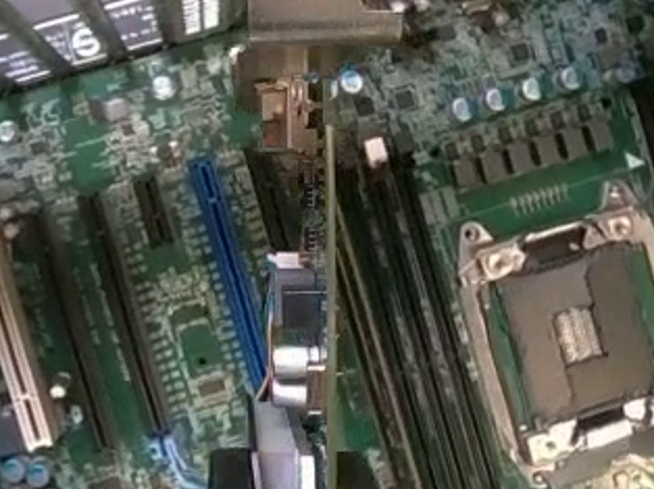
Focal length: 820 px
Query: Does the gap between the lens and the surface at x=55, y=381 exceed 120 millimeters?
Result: Yes.
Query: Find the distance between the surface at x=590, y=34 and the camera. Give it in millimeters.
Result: 311 millimeters or so.
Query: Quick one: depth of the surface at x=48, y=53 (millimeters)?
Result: I'd say 248 millimeters.
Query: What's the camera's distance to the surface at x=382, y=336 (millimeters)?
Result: It's roughly 300 millimeters from the lens.
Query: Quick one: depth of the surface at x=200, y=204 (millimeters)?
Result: Looks like 285 millimeters.
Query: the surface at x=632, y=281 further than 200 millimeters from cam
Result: Yes.
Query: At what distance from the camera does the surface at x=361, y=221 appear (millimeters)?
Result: 297 millimeters, roughly.
